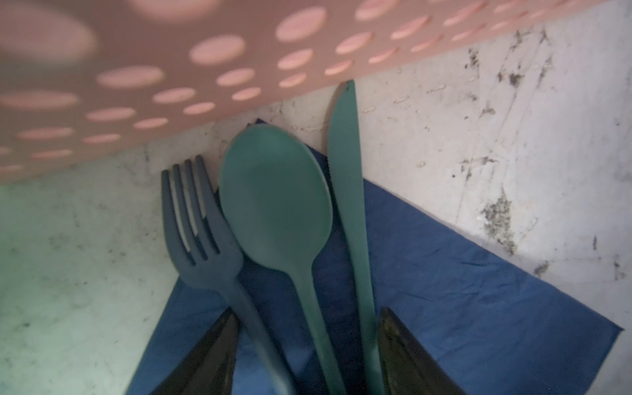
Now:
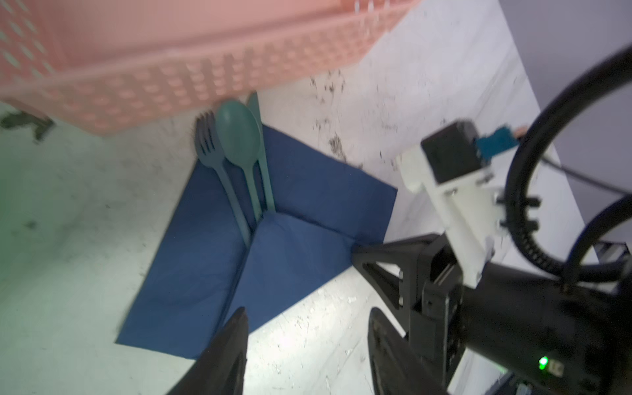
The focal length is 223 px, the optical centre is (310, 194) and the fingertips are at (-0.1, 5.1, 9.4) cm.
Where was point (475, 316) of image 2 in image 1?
out of view
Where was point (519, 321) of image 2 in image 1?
out of view
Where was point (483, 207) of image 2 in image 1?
out of view
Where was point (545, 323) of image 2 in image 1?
out of view
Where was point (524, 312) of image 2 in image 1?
out of view
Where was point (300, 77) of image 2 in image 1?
[445, 50]
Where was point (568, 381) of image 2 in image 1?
out of view
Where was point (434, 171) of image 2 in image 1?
out of view
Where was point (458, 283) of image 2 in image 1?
out of view
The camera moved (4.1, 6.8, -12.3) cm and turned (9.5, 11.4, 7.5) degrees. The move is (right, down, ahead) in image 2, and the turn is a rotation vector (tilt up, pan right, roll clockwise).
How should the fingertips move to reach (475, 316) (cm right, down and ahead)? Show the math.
Same point in image 1: out of view, so can't triangulate
Depth ≈ 13.3 cm
Right of the camera ≈ 9.9 cm
Down from the camera ≈ 6.8 cm
From the fingertips = (right, down, depth) - fingertips = (9.9, 6.8, 13.3) - (-0.1, 5.1, 9.4) = (10.0, 1.7, 3.9) cm
Would the fingertips close on that exact spot? no
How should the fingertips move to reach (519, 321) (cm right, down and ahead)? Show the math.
Same point in image 1: out of view, so can't triangulate
Depth ≈ 11.9 cm
Right of the camera ≈ 11.2 cm
Down from the camera ≈ 6.4 cm
From the fingertips = (right, down, depth) - fingertips = (11.2, 6.4, 11.9) - (-0.1, 5.1, 9.4) = (11.3, 1.3, 2.5) cm
Would the fingertips close on that exact spot? no
